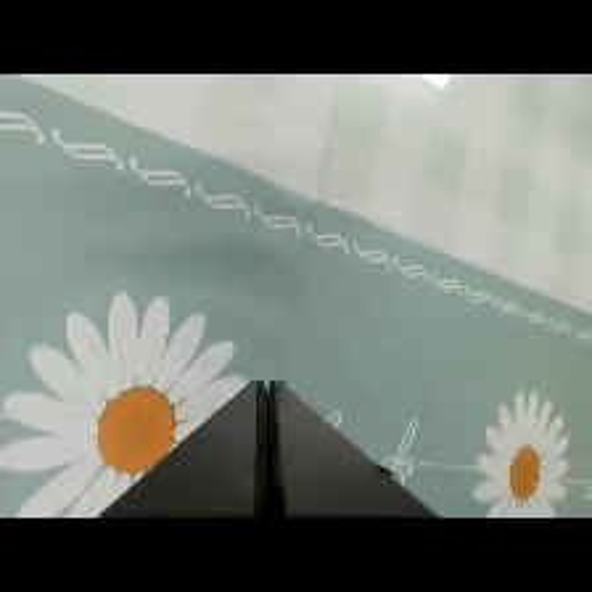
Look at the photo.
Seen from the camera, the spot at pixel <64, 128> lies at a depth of 26.3 cm.
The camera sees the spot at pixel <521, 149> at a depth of 45.0 cm.
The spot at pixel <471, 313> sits 42.1 cm from the camera.
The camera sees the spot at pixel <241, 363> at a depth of 31.5 cm.
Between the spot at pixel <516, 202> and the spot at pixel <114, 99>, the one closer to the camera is the spot at pixel <114, 99>.
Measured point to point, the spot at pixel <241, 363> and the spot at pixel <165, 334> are 4.5 cm apart.
